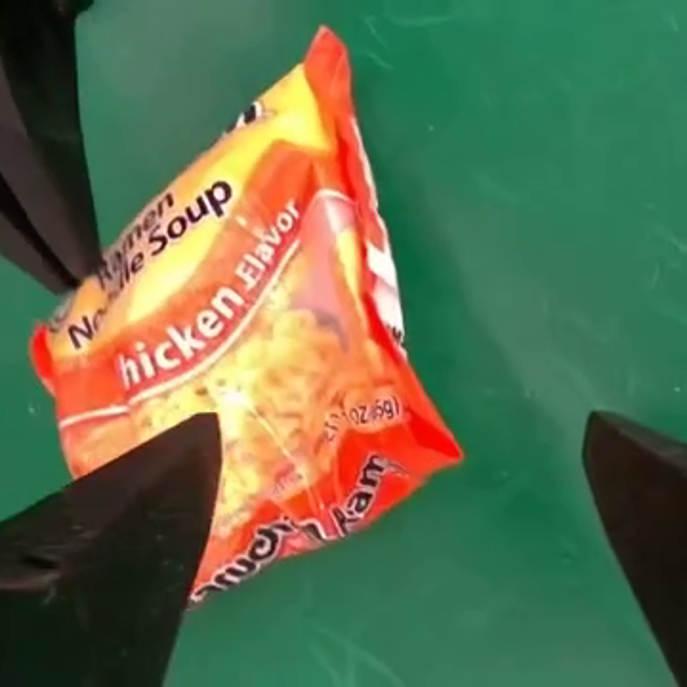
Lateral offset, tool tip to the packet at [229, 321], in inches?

Left 1.6 in.

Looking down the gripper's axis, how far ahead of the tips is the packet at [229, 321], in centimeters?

4.7 cm.

